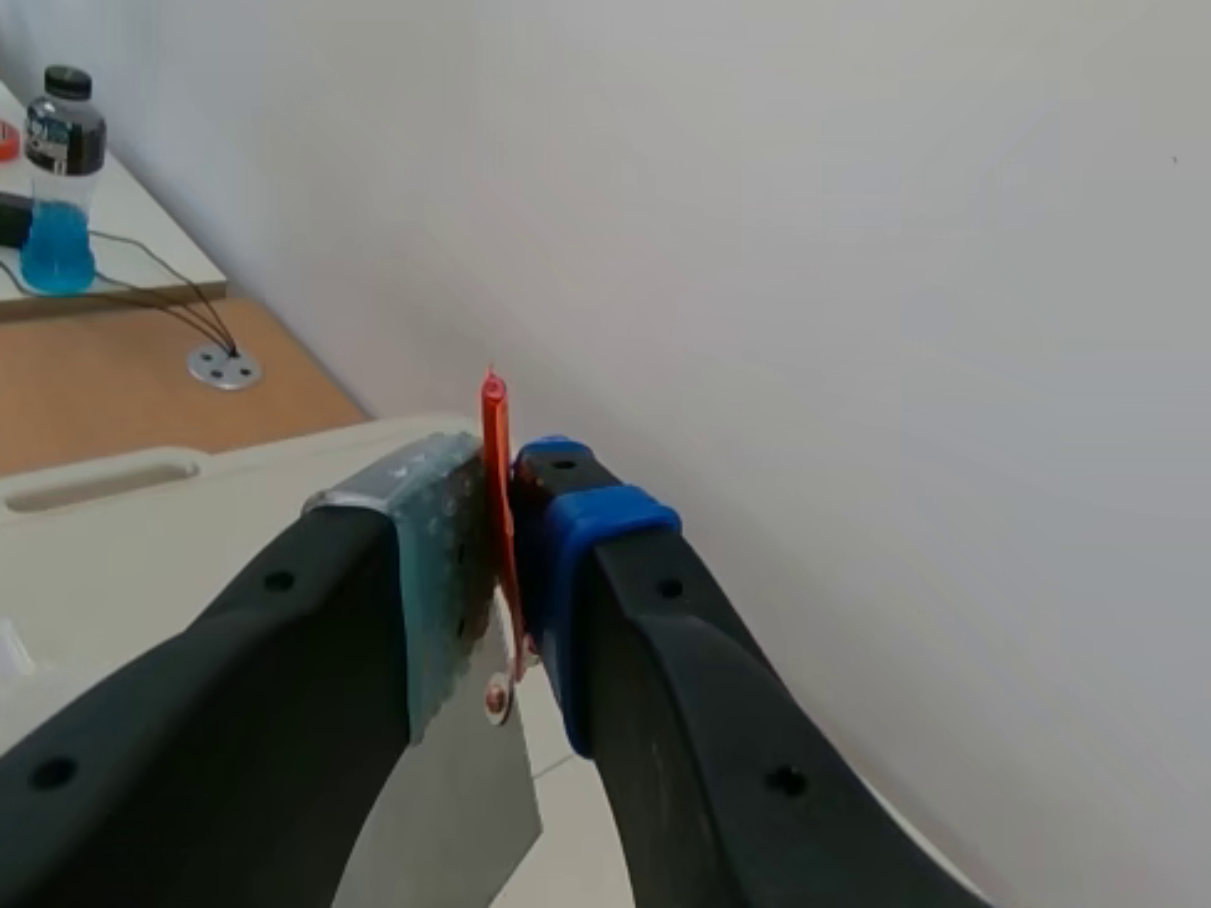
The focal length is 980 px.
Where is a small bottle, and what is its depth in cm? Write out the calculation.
Pixel: (68, 135)
Edge pixels: (59, 294), (68, 68)
Span in the image = sqrt((68 - 59)^2 + (294 - 68)^2) = 226 px
Real span: about 22.8 cm
Distance from the camera = focal length * real span / span in the image = 980 * 22.8 / 226 = 98.9 cm
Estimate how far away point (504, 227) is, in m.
0.840
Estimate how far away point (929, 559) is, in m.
0.649
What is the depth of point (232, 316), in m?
1.095
